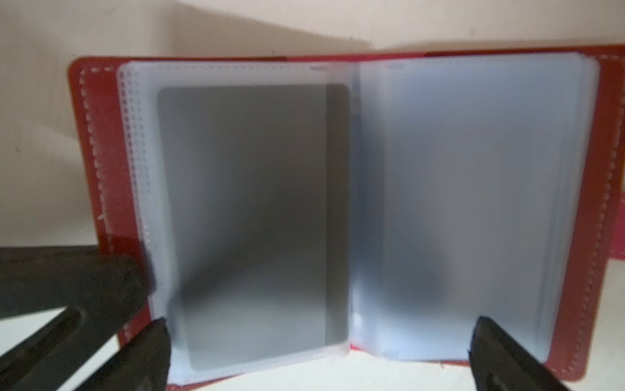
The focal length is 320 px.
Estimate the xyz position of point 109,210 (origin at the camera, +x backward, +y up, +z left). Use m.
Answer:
(-0.089, -0.003, 0.056)

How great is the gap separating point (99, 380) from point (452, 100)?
0.107m

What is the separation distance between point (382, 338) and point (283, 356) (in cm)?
3.3

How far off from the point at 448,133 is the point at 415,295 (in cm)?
4.8

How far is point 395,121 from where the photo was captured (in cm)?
8.7

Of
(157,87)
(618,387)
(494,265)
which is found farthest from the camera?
(618,387)

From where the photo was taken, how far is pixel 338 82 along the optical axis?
8.4 cm

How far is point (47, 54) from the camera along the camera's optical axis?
10.8cm

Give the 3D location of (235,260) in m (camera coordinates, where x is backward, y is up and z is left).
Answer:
(-0.097, -0.017, 0.023)

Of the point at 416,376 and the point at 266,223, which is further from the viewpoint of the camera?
the point at 416,376

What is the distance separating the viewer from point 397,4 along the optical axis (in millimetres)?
90

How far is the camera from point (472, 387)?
0.427ft

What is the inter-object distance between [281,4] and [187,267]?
0.079 metres

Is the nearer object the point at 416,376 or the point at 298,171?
the point at 298,171

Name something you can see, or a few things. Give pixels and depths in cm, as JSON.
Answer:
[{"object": "card holder", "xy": [611, 156], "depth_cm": 8.9}, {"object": "dark grey credit card", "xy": [252, 220], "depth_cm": 9.2}, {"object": "facing sleeve", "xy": [467, 201], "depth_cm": 9.4}]

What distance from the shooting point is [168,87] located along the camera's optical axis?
0.080 metres

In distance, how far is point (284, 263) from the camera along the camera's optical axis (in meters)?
0.098

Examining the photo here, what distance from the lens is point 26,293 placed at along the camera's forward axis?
0.082 metres
